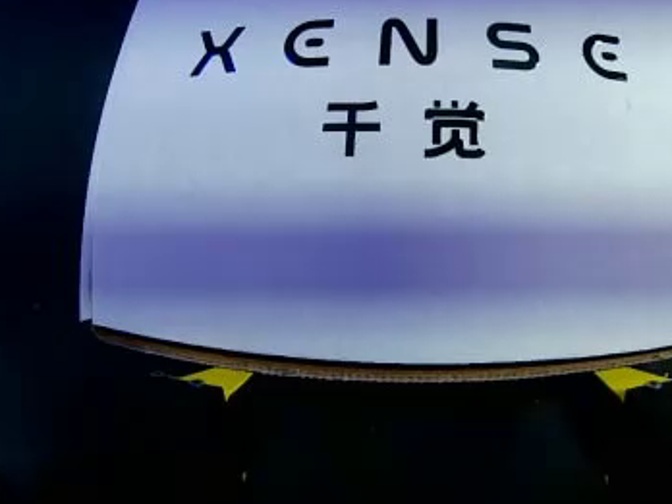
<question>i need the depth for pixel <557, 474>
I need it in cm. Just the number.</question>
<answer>11.2</answer>
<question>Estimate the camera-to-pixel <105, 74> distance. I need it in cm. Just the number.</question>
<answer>16.2</answer>
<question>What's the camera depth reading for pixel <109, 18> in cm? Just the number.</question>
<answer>16.7</answer>
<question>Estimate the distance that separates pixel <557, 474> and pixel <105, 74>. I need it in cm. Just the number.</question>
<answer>25.2</answer>
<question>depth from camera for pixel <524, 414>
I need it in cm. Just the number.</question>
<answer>11.2</answer>
